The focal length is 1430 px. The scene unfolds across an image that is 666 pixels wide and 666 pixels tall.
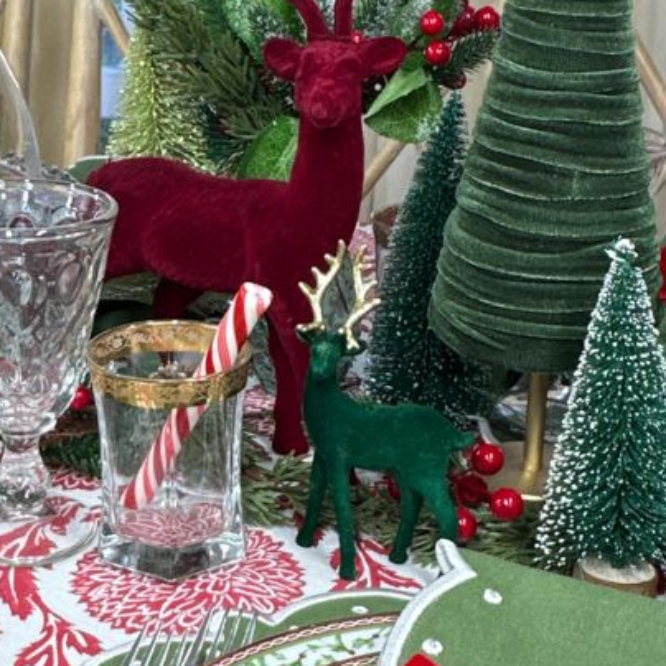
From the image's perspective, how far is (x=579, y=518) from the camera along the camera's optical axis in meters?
0.71

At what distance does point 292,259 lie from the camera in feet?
2.79

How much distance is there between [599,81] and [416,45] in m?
0.22

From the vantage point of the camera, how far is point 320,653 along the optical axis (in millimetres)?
621

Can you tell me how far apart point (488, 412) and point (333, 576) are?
0.21 m

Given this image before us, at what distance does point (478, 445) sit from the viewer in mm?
801

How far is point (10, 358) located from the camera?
773mm

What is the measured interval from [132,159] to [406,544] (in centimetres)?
34

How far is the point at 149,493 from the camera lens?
0.75 m

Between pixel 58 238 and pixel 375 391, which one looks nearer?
pixel 58 238

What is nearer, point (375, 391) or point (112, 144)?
point (375, 391)

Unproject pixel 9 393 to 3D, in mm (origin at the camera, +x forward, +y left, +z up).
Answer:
(789, 181, -33)

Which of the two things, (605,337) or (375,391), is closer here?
(605,337)

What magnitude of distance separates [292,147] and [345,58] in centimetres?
19

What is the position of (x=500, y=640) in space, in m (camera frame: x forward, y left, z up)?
(0.57, -0.07, -0.12)

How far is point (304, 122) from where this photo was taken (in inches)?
32.6

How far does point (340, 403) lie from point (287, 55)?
214mm

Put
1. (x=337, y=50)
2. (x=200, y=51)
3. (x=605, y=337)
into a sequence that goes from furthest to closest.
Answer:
(x=200, y=51) > (x=337, y=50) > (x=605, y=337)

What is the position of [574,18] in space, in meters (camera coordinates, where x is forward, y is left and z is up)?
(0.76, -0.12, 0.16)

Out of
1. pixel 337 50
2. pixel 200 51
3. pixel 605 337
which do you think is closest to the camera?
pixel 605 337

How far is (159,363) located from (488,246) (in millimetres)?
188

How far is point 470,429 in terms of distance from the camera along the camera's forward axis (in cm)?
89

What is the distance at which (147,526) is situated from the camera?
77 centimetres
